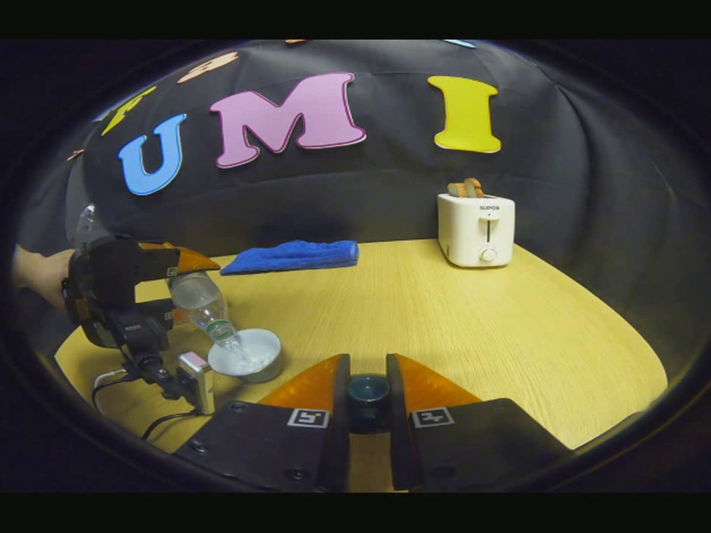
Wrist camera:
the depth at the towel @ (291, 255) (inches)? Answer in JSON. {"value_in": 20.2}
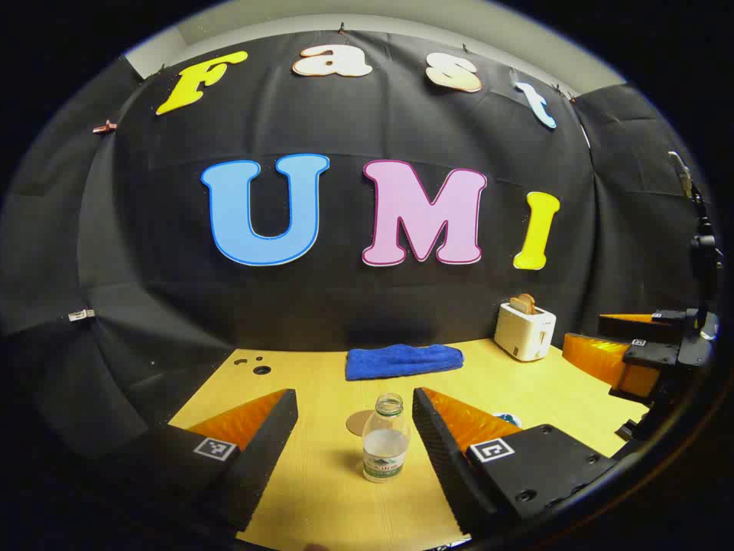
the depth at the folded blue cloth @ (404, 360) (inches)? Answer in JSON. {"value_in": 27.1}
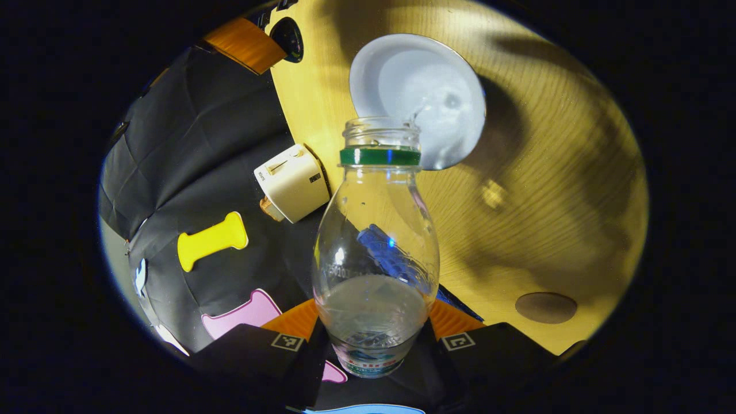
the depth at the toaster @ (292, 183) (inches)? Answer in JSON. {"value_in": 16.9}
